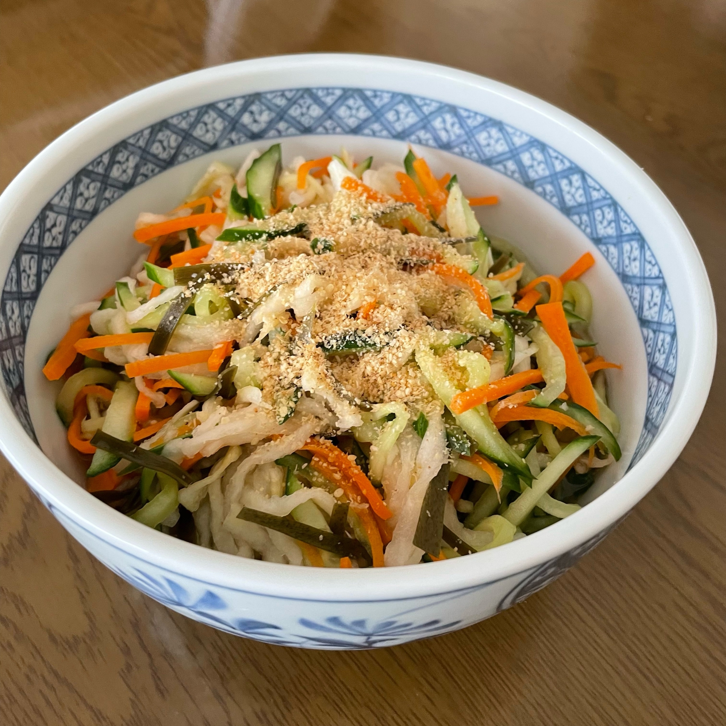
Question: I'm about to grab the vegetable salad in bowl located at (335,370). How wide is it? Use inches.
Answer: about 5.1 in

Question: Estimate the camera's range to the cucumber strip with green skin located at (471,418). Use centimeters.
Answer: about 21.8 cm

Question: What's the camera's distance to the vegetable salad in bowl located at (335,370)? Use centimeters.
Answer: about 22.8 cm

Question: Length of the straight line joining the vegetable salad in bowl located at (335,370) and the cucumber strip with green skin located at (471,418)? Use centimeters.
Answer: about 3.3 cm

